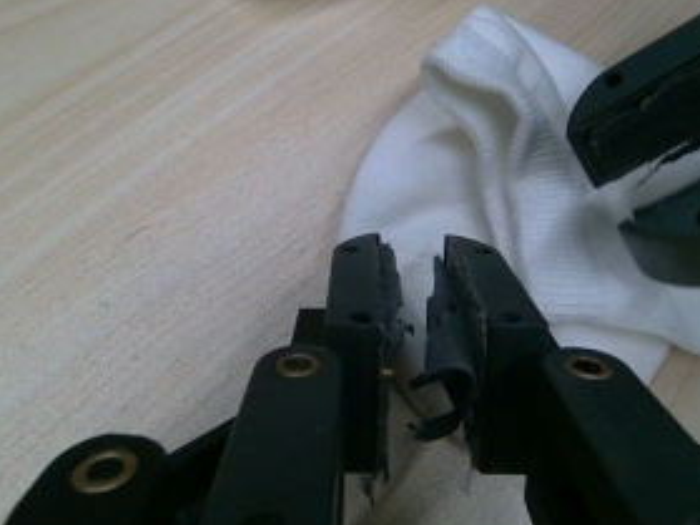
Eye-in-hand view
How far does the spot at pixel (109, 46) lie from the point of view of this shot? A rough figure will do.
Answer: 14 centimetres from the camera.
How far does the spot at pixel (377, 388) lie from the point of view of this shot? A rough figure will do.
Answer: 7 centimetres from the camera.
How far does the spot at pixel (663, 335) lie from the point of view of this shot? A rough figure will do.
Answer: 12 centimetres from the camera.
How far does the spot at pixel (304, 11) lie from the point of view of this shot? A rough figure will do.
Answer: 16 centimetres from the camera.
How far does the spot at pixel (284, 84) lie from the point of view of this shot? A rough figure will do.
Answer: 14 centimetres from the camera.
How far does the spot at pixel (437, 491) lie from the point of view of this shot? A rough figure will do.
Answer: 10 centimetres from the camera.
